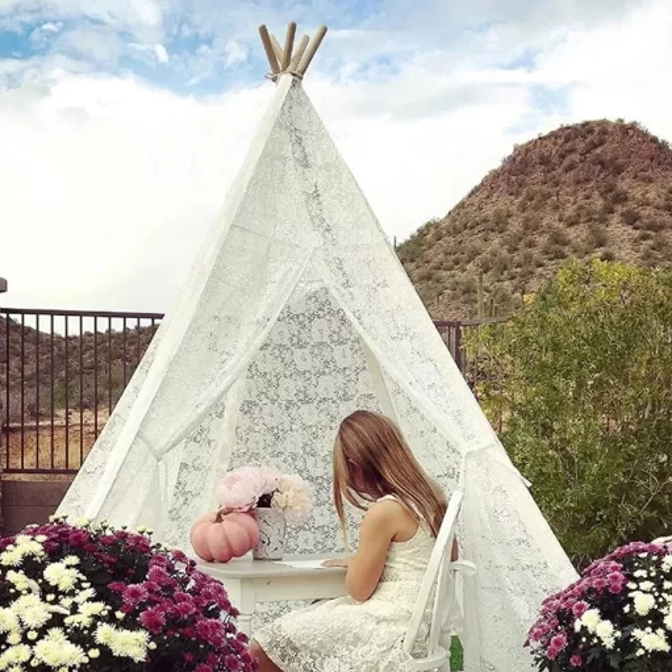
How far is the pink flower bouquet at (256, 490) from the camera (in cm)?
429.7
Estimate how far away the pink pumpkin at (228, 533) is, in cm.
415.6
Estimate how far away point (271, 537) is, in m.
4.336
